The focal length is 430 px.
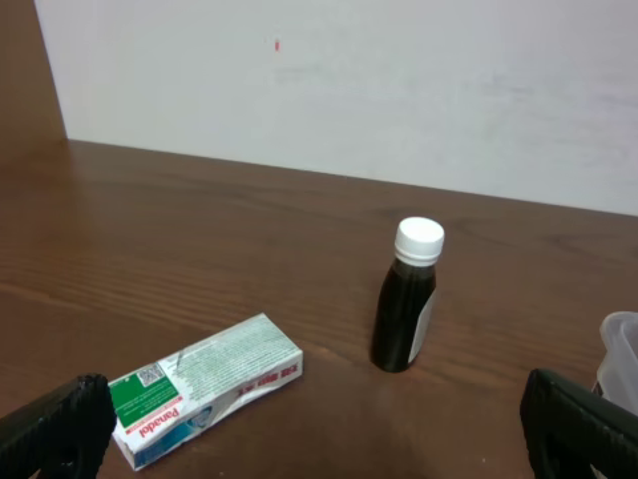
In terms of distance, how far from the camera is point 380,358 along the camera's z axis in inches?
12.56

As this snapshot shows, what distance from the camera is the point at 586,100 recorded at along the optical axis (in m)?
0.511

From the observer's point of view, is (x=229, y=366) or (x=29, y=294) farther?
(x=29, y=294)

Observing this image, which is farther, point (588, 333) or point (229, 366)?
point (588, 333)

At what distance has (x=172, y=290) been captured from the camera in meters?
0.384

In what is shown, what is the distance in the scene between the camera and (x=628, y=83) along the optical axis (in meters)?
0.494

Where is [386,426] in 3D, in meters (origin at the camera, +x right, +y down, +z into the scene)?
(0.044, 0.122, 0.282)

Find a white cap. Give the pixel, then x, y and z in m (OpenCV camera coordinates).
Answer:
(419, 240), at (0.062, 0.000, 0.269)

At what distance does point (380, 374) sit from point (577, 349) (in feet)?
0.553

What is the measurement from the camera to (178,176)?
595mm

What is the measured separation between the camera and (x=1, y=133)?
1.899 feet

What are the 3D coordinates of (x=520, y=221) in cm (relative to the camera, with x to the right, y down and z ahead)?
(24.9, -2.2, 53.9)

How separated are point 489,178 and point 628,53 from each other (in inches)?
7.69

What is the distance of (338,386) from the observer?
1.007ft

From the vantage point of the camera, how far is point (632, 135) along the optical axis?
0.519 metres

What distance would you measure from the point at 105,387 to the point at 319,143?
53.9 cm

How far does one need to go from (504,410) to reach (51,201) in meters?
0.528

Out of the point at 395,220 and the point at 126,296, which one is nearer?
the point at 126,296
